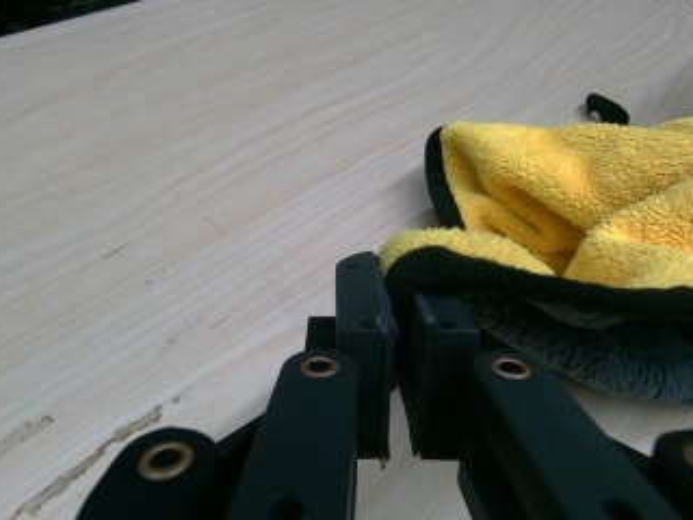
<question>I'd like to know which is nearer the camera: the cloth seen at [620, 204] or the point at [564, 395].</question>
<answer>point at [564, 395]</answer>
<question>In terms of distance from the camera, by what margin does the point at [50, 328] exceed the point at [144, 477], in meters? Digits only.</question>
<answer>0.134</answer>
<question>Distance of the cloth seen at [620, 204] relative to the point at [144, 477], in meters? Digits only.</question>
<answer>0.185</answer>
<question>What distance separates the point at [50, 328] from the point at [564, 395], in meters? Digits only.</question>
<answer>0.194</answer>
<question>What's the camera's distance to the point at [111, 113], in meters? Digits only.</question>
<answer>0.291</answer>
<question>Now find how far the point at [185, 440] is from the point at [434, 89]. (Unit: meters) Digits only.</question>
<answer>0.313</answer>
